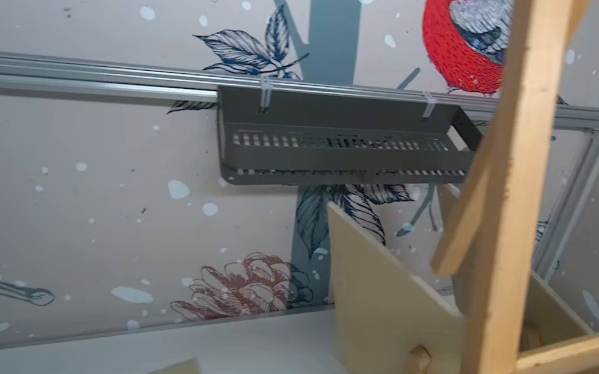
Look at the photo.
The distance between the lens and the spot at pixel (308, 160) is 50.5 cm.
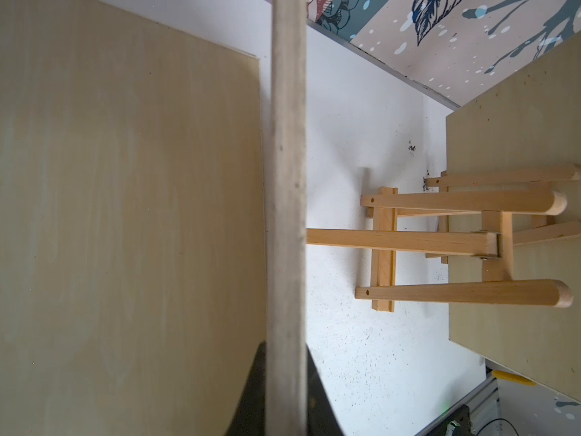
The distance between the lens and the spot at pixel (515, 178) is 39.4 cm.
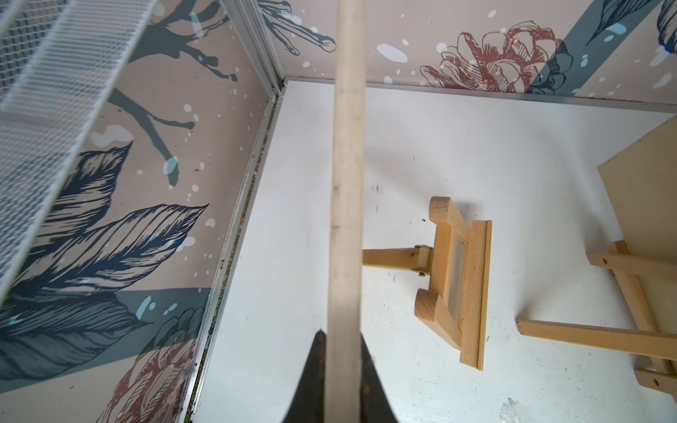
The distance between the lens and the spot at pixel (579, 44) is 39.9 cm.
